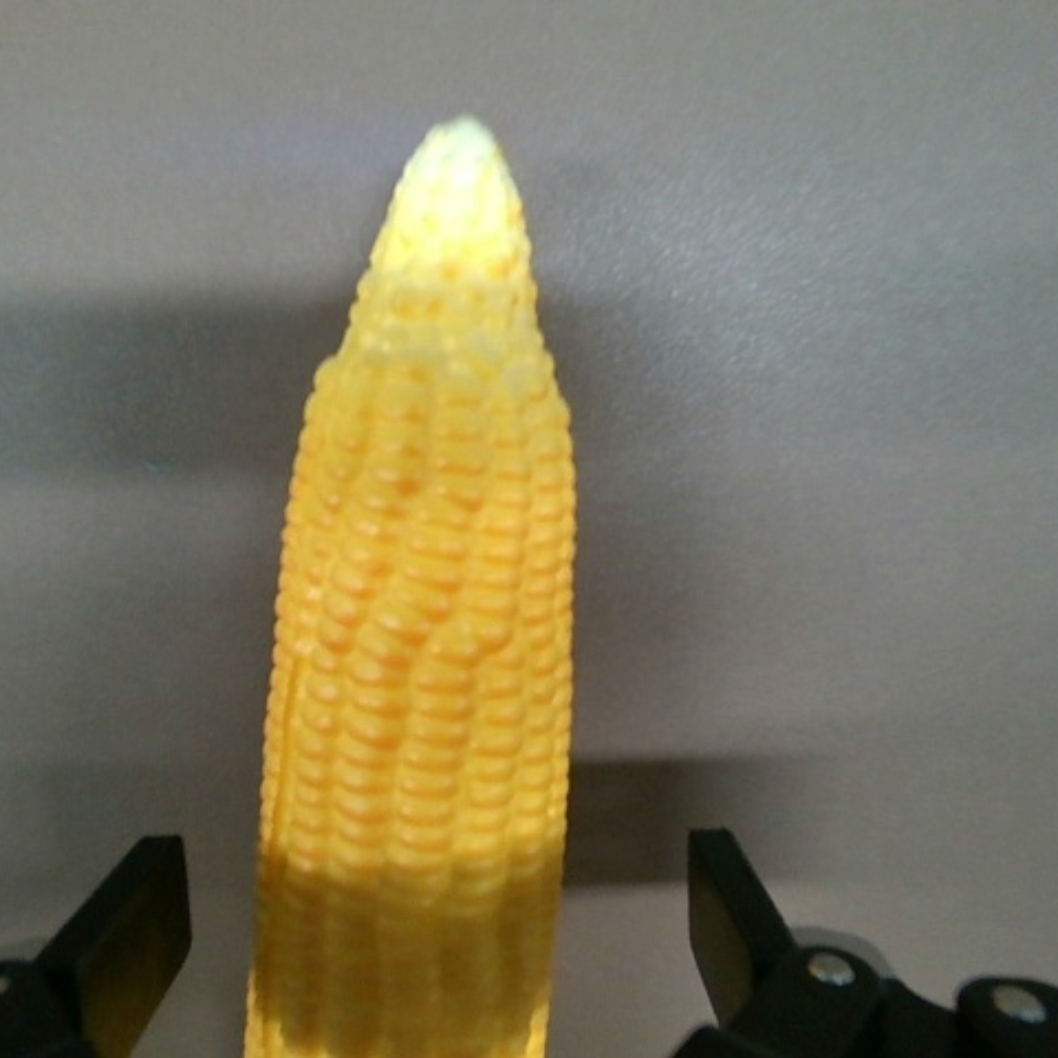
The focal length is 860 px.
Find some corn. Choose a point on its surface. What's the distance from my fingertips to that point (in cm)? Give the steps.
Where the fingertips would meet: at (440, 843), depth: about 16.4 cm
Corn: at (415, 781), depth: about 11.7 cm
Forward = object depth - fingertip depth = 11.7 - 16.4 = -4.7 cm
Right of the fingertips: about 0.0 cm
Down from the fingertips: about -2.5 cm
Straight-line distance = sqrt(forward^2 + right^2 + down^2) = sqrt((-4.7)^2 + 0.0^2 + (-2.5)^2) = 5.3 cm
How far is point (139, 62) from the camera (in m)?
0.14
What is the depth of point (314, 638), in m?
0.12
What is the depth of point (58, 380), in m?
0.14
